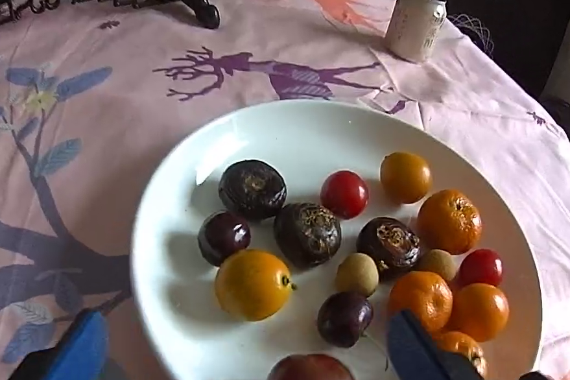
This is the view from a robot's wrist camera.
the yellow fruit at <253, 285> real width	3.6 cm
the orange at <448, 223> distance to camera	22.5 cm
